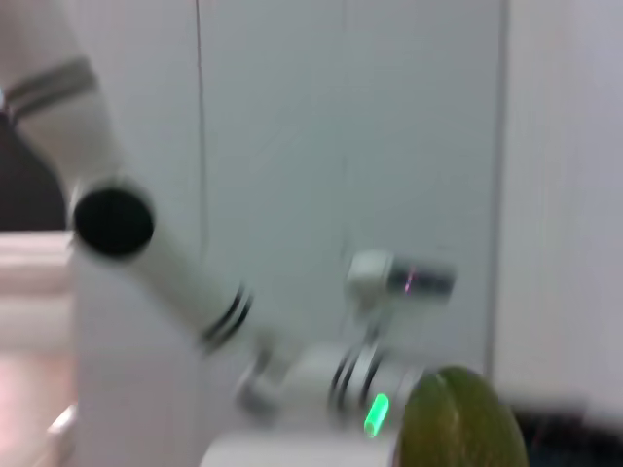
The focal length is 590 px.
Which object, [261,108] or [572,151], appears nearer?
[572,151]

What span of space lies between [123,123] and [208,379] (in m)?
0.589

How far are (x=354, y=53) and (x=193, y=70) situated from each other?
352mm

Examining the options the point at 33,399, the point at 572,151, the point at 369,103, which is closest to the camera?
the point at 572,151

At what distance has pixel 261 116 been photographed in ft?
4.215

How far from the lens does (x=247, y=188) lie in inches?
50.81

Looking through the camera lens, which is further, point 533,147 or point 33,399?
point 33,399

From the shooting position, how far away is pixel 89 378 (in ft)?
4.348

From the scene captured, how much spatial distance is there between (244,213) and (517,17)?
671 millimetres

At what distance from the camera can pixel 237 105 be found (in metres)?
1.286

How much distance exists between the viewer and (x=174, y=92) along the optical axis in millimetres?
1288

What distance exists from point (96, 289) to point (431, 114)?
82.5cm

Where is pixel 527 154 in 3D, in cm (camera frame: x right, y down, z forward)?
(38.0, -14.9, 108.0)

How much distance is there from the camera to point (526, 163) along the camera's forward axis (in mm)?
1085

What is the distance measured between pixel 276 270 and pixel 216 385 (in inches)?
11.06

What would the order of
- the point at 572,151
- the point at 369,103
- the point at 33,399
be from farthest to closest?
the point at 33,399 > the point at 369,103 > the point at 572,151

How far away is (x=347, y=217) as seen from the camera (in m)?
1.283

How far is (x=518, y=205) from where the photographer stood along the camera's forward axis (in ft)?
3.658

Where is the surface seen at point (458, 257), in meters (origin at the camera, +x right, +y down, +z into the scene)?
(0.301, 0.046, 1.272)

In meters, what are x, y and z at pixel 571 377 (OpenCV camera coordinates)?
(0.384, 0.215, 0.900)

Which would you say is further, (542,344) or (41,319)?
(41,319)

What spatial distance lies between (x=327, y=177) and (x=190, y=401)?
0.574 metres

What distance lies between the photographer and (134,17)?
128.6cm
